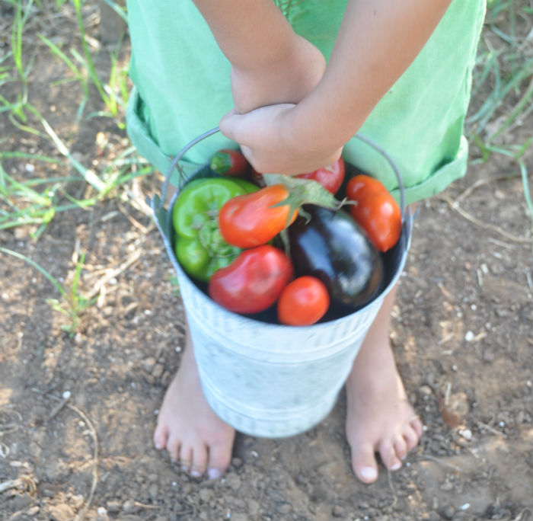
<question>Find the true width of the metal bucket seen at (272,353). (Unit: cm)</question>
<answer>Approximately 23.0cm.</answer>
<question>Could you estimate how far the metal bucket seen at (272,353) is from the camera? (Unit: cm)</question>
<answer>The camera is 71.5cm from the metal bucket seen at (272,353).</answer>
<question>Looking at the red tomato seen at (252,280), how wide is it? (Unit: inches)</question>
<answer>Best guess: 1.9in.</answer>
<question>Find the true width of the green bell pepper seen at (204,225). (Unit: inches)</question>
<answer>Approximately 3.4in.</answer>
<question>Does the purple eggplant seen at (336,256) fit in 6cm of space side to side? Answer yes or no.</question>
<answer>No.</answer>
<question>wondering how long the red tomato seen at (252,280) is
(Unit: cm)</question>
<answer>Probably 6.9cm.</answer>
